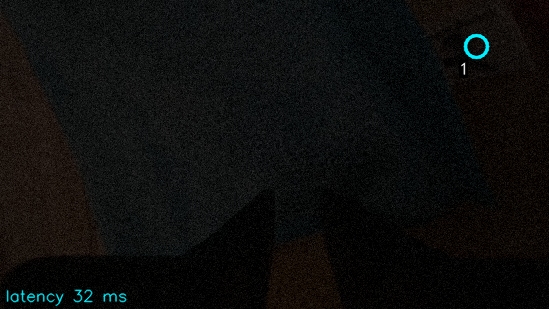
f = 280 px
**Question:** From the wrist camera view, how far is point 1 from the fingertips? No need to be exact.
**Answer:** approx. 0.08 meters

